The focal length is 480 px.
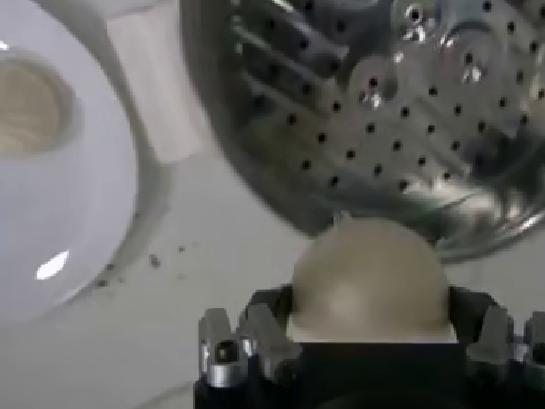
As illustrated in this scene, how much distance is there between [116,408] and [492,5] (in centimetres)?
56.5

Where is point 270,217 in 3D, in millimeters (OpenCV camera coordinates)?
(-1, 13, 507)

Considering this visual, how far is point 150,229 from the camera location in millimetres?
502

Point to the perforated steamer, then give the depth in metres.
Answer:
(459, 46), 0.306 metres

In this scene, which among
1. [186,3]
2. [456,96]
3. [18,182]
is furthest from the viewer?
[18,182]

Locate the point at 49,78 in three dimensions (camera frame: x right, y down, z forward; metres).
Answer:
(-0.186, -0.107, 0.432)

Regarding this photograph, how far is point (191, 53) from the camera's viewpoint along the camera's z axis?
0.953 ft

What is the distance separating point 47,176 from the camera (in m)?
0.47

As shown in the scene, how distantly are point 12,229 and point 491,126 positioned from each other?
0.44 m

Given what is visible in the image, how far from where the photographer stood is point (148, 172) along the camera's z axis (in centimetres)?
48.0

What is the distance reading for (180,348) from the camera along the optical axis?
562 millimetres

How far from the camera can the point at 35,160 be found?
0.47 meters

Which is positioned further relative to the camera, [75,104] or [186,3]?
[75,104]

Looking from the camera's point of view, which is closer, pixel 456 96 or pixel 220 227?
pixel 456 96

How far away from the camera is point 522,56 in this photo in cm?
31.0

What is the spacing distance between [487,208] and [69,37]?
0.35m

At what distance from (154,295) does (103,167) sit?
0.486 ft

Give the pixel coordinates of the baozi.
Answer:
(369, 277)

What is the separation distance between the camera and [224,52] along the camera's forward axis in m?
0.30
